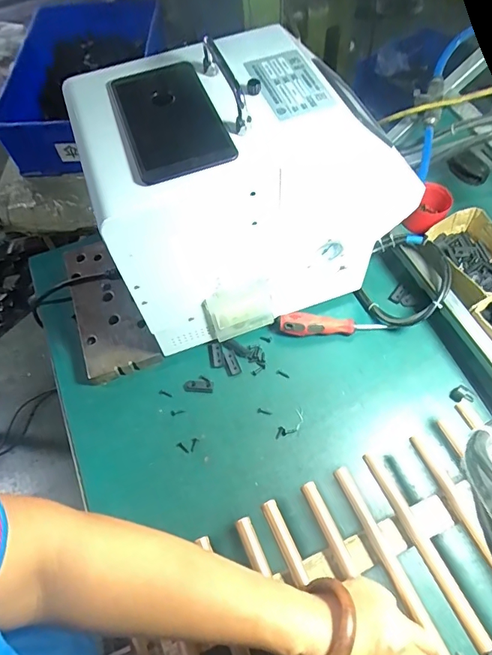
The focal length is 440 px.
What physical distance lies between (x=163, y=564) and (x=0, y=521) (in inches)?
4.93

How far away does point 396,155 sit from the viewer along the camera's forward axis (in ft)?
1.573

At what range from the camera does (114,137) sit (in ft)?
1.331

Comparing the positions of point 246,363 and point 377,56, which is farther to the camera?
point 377,56

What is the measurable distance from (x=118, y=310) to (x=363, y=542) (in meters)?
0.438

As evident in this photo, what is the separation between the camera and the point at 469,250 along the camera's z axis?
0.654 m

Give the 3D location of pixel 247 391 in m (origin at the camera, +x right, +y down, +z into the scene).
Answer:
(0.003, 0.086, 0.595)

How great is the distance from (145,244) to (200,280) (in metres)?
0.089

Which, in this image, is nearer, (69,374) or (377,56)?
(69,374)

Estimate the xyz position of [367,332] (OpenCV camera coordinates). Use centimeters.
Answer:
(17.0, 0.7, 61.4)

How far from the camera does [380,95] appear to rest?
1838mm

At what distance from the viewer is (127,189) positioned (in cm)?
38.8

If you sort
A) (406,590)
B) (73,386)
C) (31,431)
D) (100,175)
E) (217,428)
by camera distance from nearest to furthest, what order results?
(100,175)
(406,590)
(217,428)
(73,386)
(31,431)

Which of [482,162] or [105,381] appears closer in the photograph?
[105,381]

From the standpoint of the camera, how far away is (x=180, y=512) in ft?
1.741

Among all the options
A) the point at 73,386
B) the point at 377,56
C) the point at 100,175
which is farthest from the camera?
the point at 377,56

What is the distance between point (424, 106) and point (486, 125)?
0.086 meters

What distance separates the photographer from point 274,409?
0.579 m

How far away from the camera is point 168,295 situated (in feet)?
1.608

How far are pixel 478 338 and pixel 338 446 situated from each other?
222mm

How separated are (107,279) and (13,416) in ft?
3.402

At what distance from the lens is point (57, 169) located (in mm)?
1171

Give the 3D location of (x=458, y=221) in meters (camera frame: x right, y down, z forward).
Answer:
(0.319, -0.159, 0.661)
